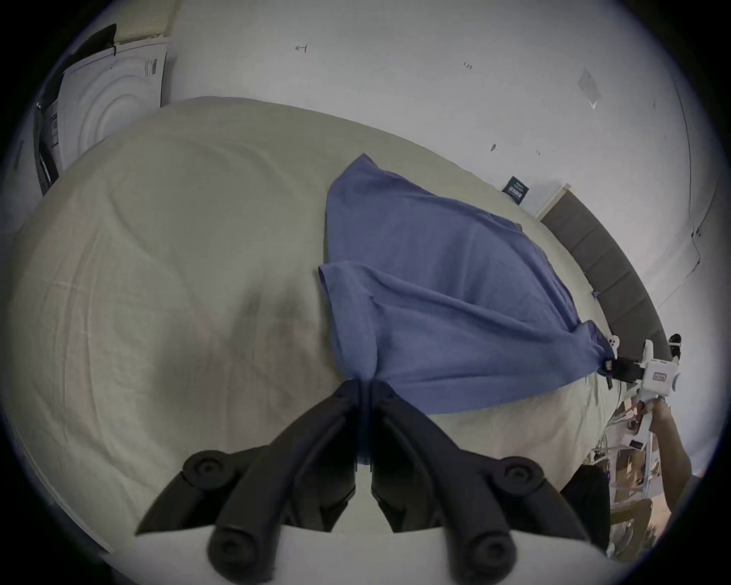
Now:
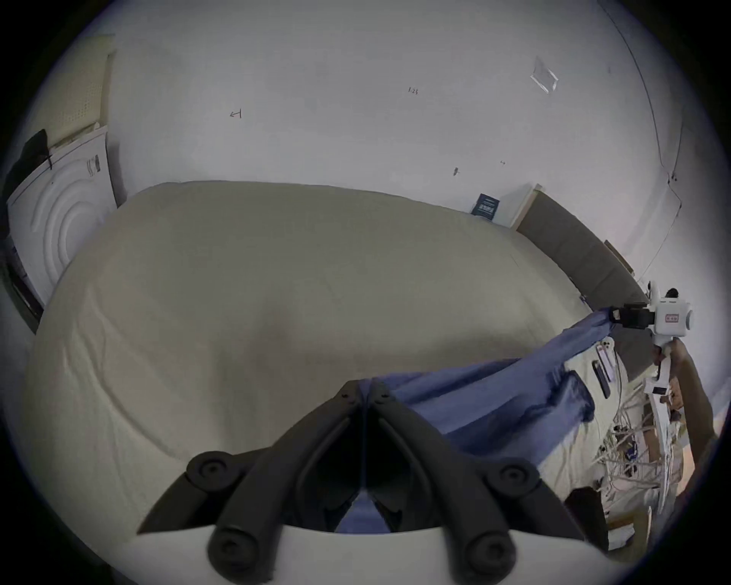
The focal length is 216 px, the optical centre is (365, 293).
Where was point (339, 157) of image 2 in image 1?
[388, 106]
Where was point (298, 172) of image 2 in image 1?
[346, 110]
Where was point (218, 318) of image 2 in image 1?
[263, 161]
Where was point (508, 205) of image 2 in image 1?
[536, 196]
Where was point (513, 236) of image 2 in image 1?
[536, 225]
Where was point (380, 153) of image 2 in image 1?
[427, 112]
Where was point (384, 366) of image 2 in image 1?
[423, 235]
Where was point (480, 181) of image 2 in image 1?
[514, 165]
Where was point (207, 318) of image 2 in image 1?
[251, 159]
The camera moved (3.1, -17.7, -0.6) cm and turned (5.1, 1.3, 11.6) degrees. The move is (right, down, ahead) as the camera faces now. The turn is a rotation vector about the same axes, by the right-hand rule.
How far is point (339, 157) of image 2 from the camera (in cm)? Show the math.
In image 1: (388, 106)
Lens distortion: too large to triangulate
Depth ≈ 74.7 cm
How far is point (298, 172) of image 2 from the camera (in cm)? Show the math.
In image 1: (346, 110)
Lens distortion: too large to triangulate
Depth ≈ 75.1 cm
